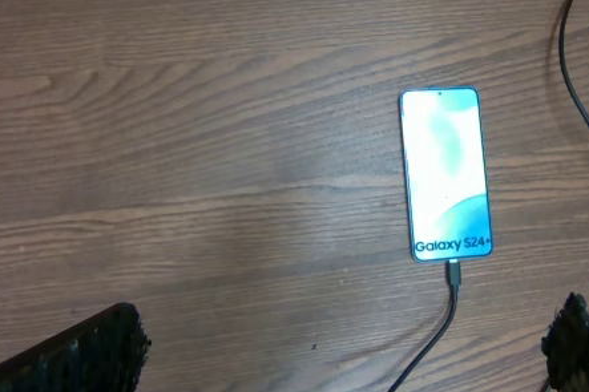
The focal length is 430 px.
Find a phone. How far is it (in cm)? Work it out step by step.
Location: (440, 110)
Endpoints: (439, 89), (453, 258)
Span in pixels = √((453 − 439)² + (258 − 89)²) = 170 px
True span ≈ 15.7 cm
Distance from the camera = focal length × true span / span in pixels = 430 × 15.7 / 170 = 39.7 cm
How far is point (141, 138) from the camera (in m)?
0.377
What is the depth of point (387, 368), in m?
0.386
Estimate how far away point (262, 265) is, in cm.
38.0
